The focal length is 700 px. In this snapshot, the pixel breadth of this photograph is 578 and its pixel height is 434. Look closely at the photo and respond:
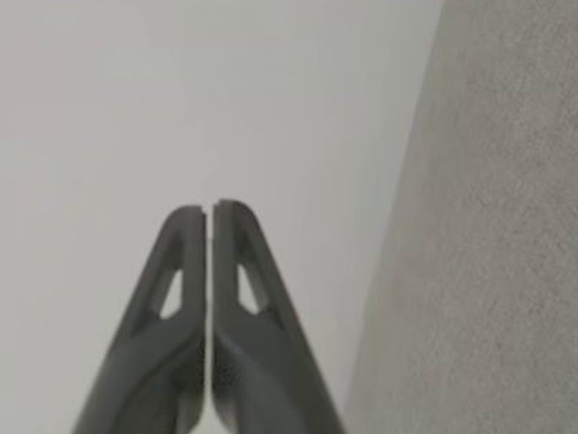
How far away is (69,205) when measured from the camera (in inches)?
23.98

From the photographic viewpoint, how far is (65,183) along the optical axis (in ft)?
1.954

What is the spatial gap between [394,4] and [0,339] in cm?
48.7

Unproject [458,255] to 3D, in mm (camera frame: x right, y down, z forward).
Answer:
(82, 17, 370)

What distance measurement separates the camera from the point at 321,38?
576 millimetres

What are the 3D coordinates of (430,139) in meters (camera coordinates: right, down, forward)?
(0.080, -0.046, 0.415)

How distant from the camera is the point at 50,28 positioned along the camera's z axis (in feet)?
1.721

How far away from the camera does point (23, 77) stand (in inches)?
21.35

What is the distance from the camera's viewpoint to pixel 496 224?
0.324 m

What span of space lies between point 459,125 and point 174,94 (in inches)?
10.84

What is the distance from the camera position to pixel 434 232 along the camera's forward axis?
40.6 cm

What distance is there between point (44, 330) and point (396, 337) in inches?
14.67

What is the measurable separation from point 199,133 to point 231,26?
0.098 meters

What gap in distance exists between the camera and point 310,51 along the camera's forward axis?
0.580 m

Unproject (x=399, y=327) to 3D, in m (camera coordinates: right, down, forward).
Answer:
(0.066, 0.066, 0.467)

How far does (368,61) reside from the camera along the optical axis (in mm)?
601
